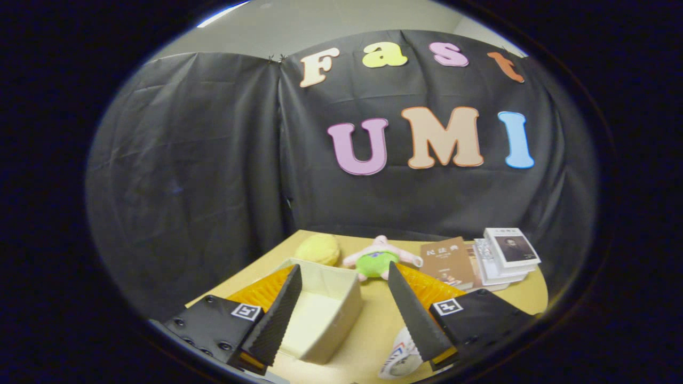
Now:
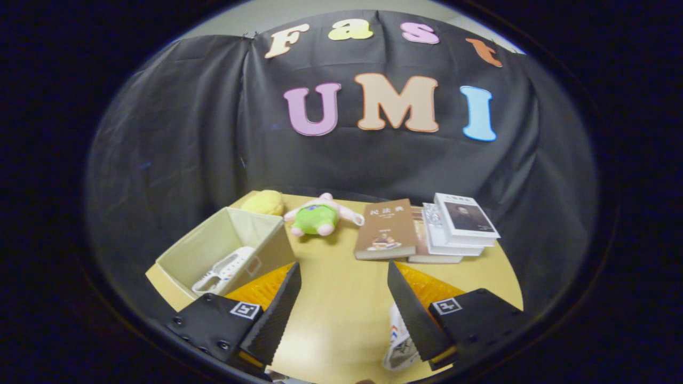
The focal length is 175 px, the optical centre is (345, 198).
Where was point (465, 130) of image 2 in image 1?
[507, 160]
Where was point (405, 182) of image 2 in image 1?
[455, 218]
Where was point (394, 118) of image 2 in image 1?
[442, 155]
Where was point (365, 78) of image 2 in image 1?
[411, 113]
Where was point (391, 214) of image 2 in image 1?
[448, 253]
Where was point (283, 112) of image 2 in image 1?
[328, 149]
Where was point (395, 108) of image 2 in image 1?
[442, 144]
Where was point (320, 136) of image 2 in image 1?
[370, 176]
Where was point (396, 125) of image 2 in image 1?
[444, 161]
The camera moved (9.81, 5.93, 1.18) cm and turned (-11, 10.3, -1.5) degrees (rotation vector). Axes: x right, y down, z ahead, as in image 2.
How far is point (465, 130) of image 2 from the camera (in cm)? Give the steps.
Match in image 1: (507, 160)
Lens distortion: too large to triangulate
Depth by eye ≈ 57.0 cm
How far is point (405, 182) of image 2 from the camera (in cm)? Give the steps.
Match in image 1: (455, 218)
Lens distortion: too large to triangulate
Depth by eye ≈ 77.4 cm
